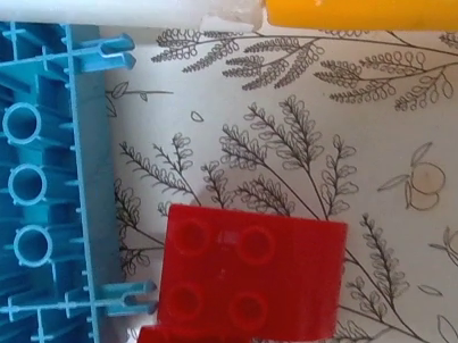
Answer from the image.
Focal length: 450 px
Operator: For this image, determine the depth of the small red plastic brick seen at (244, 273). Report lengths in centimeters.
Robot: about 11.2 centimeters
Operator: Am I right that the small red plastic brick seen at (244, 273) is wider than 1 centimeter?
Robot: yes
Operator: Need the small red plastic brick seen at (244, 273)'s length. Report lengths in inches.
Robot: about 1.9 inches
